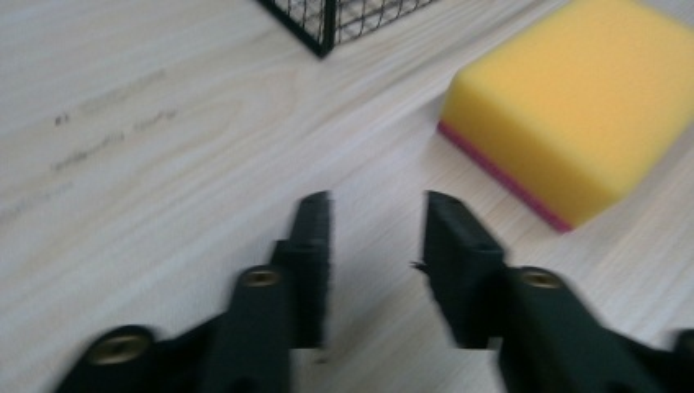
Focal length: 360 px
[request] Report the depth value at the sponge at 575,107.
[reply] about 0.133 meters
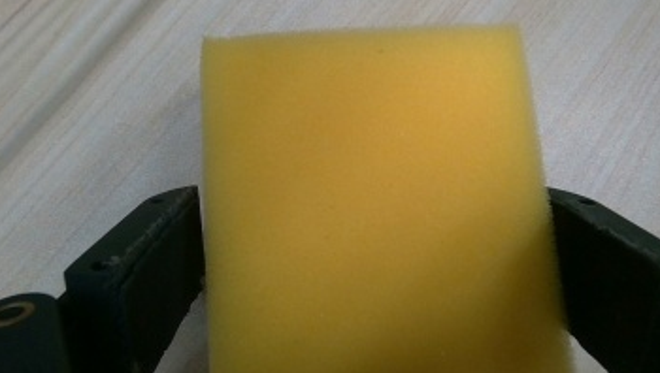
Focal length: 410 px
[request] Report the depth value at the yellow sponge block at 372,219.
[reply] about 0.073 meters
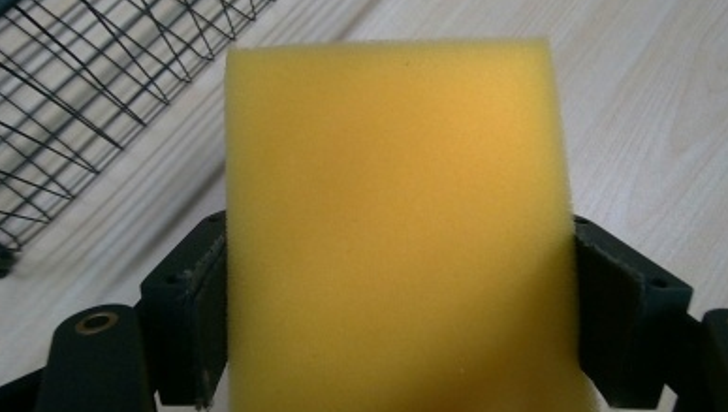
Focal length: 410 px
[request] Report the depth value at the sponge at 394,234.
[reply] about 0.076 meters
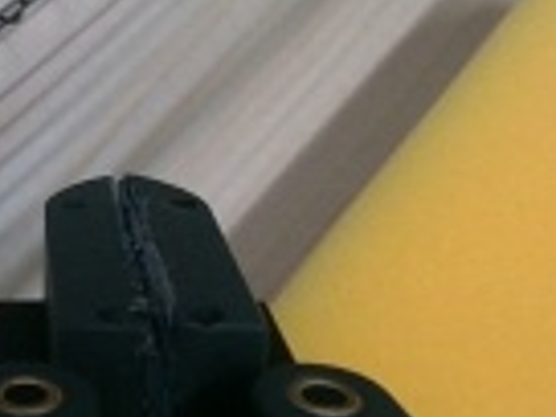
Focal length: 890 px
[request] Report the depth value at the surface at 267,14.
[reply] about 0.169 meters
